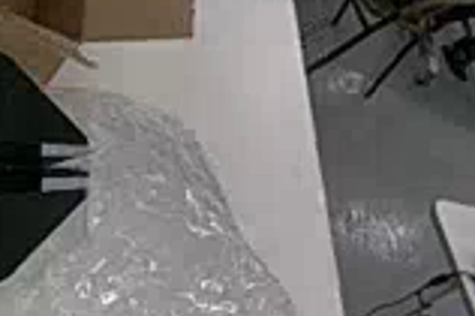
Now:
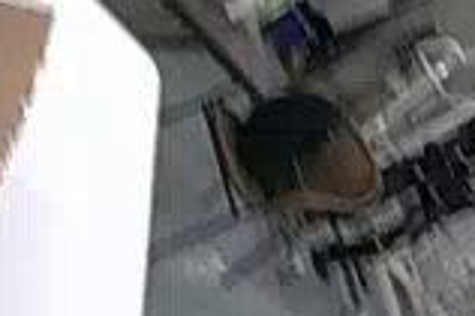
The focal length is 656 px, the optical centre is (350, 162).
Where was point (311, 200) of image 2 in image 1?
[441, 6]
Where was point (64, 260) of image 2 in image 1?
[244, 102]
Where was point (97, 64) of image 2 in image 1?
out of view
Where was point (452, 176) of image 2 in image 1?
out of view
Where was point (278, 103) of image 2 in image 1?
out of view
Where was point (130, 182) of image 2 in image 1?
[279, 21]
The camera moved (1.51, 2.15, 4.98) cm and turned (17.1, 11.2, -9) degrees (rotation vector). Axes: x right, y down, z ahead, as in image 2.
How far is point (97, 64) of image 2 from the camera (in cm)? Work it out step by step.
Same point in image 1: out of view, so can't triangulate
Estimated depth ≈ 84.8 cm
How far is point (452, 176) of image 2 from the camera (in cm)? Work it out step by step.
Same point in image 1: out of view, so can't triangulate
Estimated depth ≈ 330.4 cm
